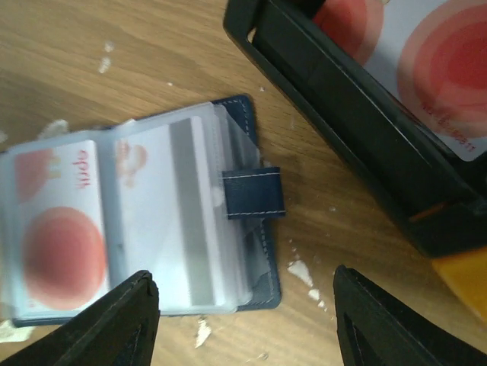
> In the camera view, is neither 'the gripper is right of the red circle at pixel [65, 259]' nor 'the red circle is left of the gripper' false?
Yes
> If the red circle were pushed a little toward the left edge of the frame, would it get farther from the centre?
Yes
